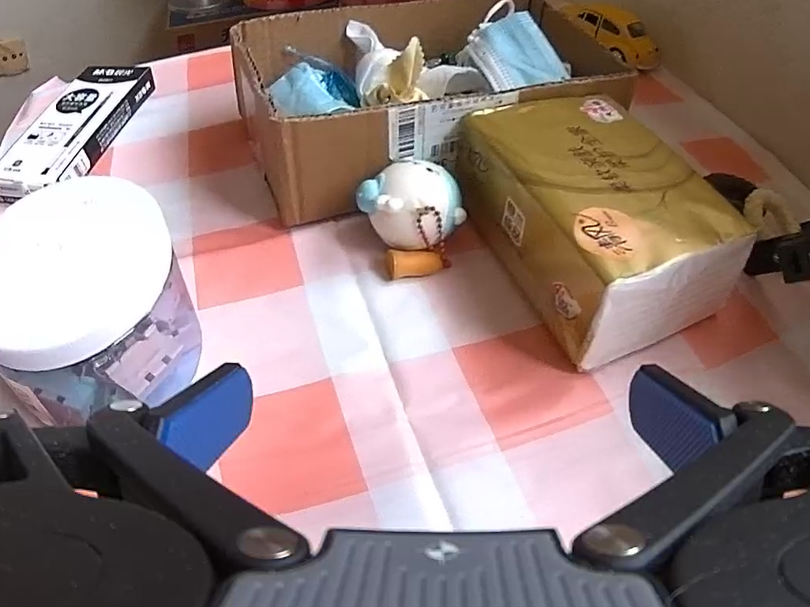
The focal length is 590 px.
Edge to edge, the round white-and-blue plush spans 4.6 centimeters.
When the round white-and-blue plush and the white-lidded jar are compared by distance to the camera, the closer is the white-lidded jar.
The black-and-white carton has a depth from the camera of 34.8 centimeters.
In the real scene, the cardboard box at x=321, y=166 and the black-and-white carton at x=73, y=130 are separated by 20.6 centimeters, point to point.
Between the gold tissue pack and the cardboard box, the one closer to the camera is the gold tissue pack.
